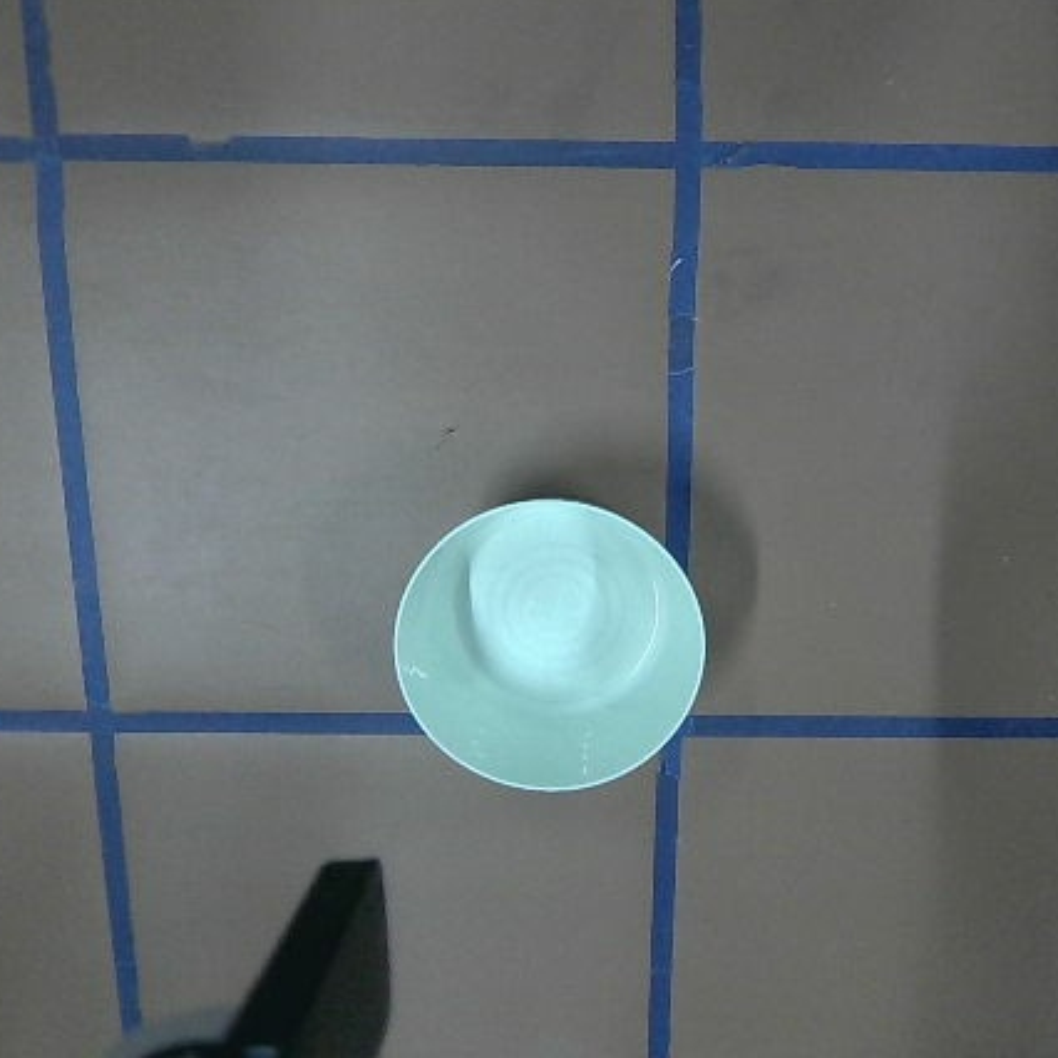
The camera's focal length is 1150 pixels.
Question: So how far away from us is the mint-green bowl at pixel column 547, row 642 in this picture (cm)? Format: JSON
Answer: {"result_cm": 48.4}

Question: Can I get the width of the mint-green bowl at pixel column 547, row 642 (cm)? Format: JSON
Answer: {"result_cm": 12.0}

